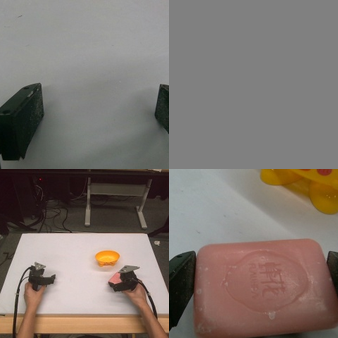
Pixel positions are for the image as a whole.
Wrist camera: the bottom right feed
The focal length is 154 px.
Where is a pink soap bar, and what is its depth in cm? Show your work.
Location: (264, 285)
Opposite edges: (194, 293), (332, 285)
Span in the image = sqrt((332 - 194)^2 + (293 - 285)^2) = 138 px
True span: about 6.6 cm
Depth = focal length * true span / span in the image = 154 * 6.6 / 138 = 7.4 cm
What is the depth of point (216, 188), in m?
0.152
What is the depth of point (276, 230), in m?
0.131
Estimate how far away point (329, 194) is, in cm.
13.3
